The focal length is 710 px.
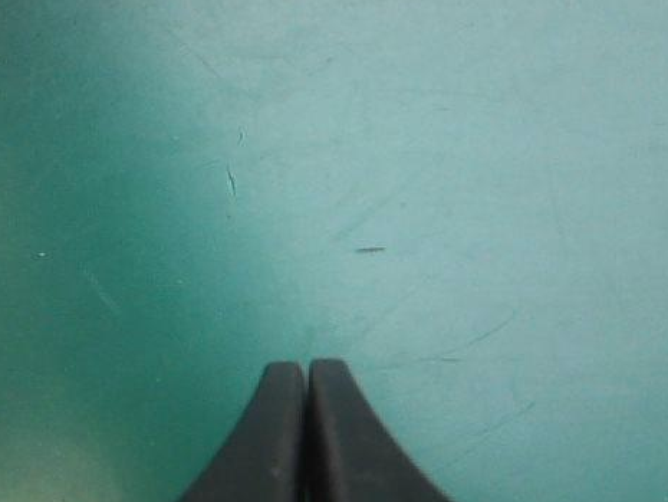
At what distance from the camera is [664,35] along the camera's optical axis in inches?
9.48

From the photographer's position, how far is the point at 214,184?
23.1 centimetres

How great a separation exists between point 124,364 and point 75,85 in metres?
0.098

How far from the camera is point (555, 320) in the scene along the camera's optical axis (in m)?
0.218

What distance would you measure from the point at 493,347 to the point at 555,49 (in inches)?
4.03

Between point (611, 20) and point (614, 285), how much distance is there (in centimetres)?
9.1

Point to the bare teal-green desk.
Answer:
[423,134]

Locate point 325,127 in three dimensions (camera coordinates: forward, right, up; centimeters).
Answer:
(23.5, -0.3, 4.1)

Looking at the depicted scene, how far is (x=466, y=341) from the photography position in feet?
0.712

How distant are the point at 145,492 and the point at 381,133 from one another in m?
0.133

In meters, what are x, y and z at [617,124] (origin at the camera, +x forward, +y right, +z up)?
(0.233, 0.091, 0.041)

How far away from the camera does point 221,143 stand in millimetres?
234

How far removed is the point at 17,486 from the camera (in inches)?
8.22

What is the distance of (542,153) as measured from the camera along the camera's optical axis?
231 mm

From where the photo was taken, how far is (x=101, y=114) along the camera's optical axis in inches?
9.36
